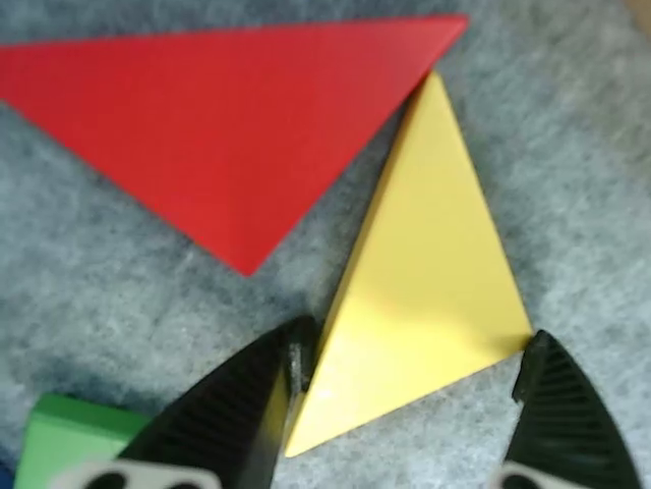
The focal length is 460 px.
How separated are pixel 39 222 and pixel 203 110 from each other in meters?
0.041

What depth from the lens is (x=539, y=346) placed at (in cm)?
8.9

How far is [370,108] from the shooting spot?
0.072 m

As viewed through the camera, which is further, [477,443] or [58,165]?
[477,443]

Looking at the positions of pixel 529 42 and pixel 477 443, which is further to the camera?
pixel 477 443

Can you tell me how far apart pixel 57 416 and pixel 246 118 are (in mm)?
75

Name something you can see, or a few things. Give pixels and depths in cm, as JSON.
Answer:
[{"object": "red triangle", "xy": [225, 122], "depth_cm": 7.2}, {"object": "yellow triangle", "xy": [417, 256], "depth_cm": 8.3}]

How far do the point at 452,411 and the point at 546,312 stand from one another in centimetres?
3.0

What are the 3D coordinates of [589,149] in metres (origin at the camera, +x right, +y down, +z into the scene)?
(0.043, -0.016, 0.079)

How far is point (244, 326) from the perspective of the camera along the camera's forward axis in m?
0.094

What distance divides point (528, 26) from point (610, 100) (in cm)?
1.9

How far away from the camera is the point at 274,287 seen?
3.56 inches

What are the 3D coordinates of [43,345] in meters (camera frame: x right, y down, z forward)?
(-0.062, 0.021, 0.097)

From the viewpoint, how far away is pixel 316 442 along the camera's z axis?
98 mm

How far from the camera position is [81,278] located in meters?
0.090

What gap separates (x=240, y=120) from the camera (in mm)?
72

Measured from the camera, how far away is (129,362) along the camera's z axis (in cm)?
9.8
